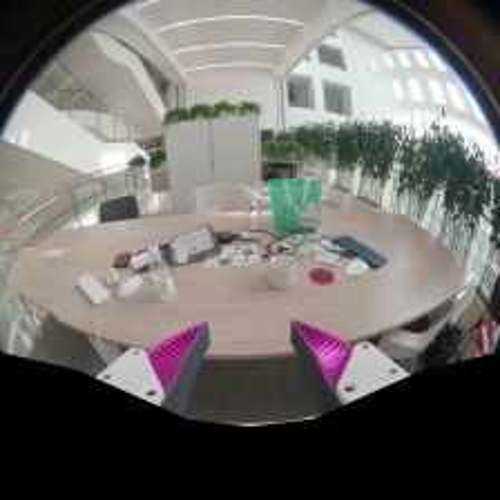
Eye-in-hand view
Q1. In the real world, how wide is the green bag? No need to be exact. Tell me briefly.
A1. About 23 cm.

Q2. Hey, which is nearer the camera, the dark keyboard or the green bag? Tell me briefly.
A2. The dark keyboard, it seems.

